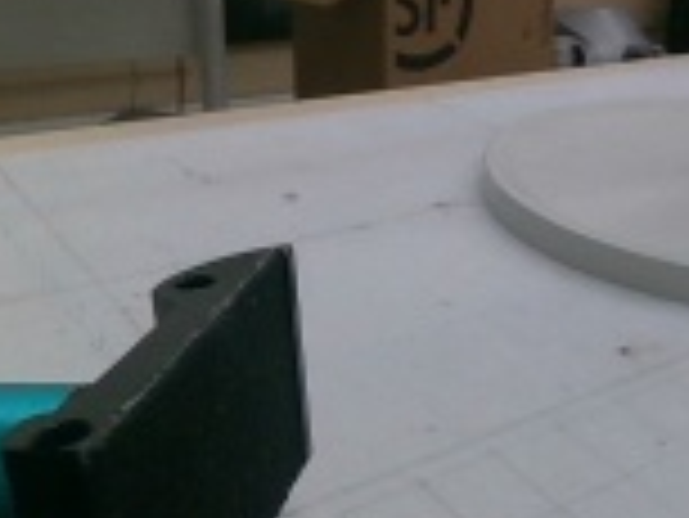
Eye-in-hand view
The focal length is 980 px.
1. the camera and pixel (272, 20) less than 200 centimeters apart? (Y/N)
N
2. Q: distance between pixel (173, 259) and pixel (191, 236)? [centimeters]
Around 1.9 centimeters
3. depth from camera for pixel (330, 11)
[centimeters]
Around 196.7 centimeters
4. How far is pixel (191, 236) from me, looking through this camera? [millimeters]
Around 345 millimeters
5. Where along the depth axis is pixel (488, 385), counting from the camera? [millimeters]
Around 251 millimeters
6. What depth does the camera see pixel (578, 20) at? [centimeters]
Around 288.0 centimeters
